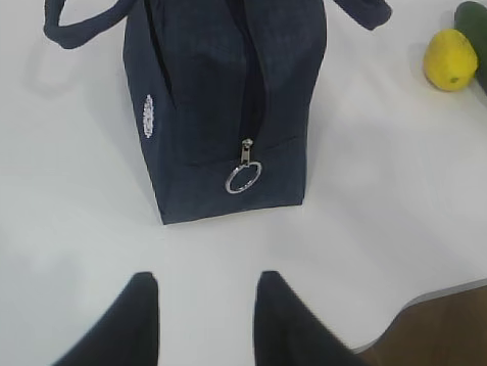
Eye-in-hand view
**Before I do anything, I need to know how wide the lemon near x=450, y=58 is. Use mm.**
Somewhere near 54 millimetres.

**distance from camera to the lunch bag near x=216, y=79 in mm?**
303 millimetres.

